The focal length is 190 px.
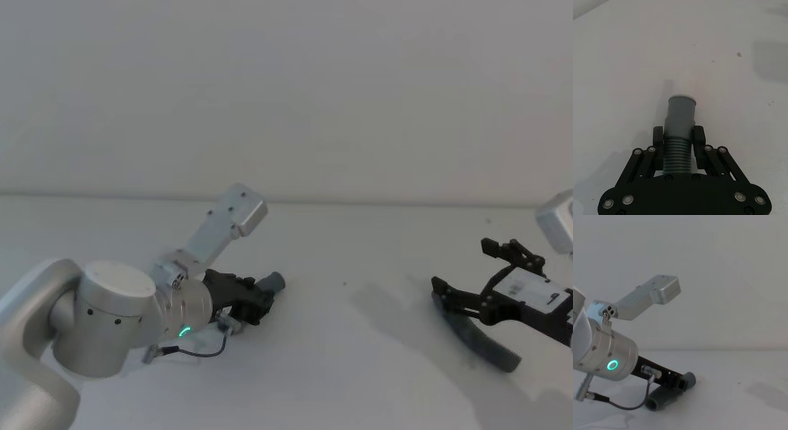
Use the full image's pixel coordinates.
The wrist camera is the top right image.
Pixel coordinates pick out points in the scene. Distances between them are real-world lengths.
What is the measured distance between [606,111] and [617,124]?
21mm

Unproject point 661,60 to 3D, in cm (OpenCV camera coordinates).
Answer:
(-2.3, -5.7, 23.6)

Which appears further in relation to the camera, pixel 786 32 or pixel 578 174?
pixel 786 32

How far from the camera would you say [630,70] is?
0.23m

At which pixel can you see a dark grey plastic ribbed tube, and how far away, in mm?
(681,115), 170 mm

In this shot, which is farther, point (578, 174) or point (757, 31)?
point (757, 31)

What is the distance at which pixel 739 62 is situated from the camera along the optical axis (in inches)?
8.87

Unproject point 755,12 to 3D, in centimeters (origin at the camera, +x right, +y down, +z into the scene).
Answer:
(9.9, -12.6, 26.1)

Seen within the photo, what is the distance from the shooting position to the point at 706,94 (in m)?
0.20

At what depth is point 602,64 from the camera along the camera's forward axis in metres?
0.24

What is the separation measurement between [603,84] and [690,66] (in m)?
0.10

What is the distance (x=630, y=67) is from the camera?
234 millimetres

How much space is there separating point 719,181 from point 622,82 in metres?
0.16

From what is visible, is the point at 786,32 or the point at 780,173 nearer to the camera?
the point at 780,173

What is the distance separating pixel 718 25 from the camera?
9.77 inches

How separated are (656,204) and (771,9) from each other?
0.932 ft

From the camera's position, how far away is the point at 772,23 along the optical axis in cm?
25.8

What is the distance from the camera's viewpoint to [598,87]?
0.22m
